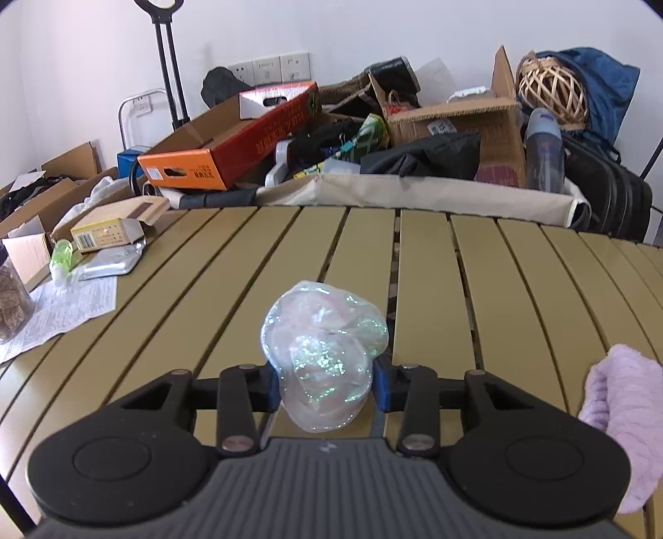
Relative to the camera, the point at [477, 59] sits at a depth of 24.2 in.
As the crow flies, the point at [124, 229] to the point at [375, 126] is 17.1 in.
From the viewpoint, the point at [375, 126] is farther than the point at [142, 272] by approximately 8.0 in.
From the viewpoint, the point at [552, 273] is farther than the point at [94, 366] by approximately 2.0 in.
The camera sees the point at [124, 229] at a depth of 13.3 in.
